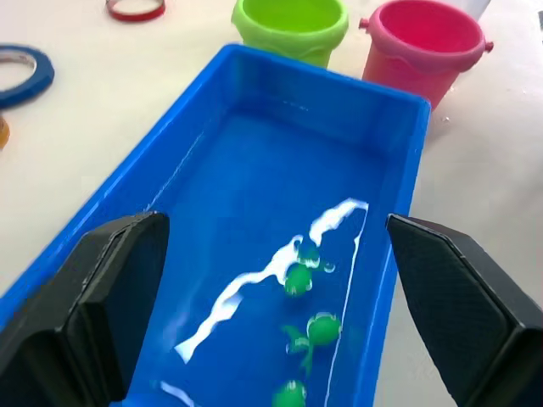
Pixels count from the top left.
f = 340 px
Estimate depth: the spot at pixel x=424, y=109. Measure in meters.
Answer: 0.255m
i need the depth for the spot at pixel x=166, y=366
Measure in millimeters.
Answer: 196mm
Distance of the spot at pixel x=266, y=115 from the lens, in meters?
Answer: 0.319m
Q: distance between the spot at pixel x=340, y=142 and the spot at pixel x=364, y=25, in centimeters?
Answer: 11.7cm
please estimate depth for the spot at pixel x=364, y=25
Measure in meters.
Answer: 0.316m
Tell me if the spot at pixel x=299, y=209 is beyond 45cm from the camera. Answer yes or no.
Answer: no
